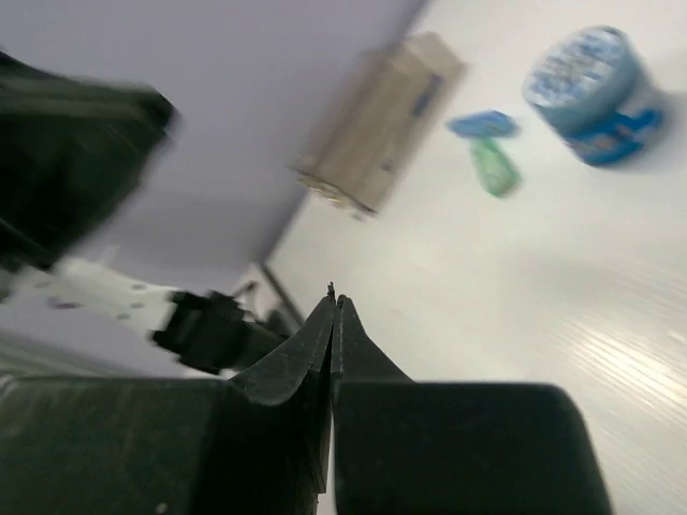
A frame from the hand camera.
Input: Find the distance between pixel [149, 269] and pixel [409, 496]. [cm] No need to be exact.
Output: 78 cm
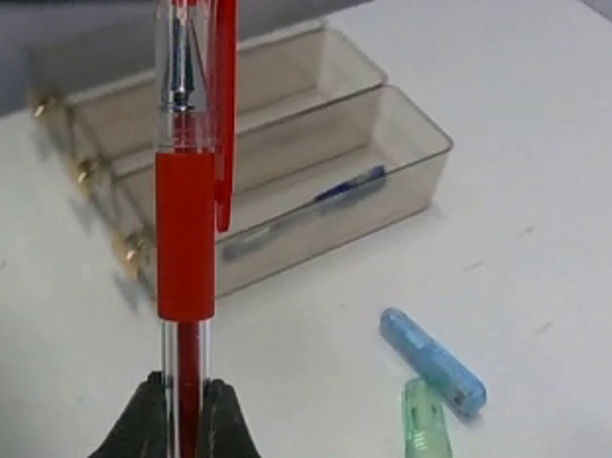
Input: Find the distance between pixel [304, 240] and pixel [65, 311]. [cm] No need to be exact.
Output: 17 cm
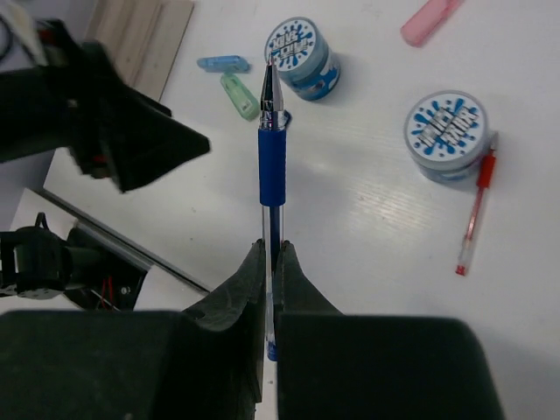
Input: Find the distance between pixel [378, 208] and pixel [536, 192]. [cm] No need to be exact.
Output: 14 cm
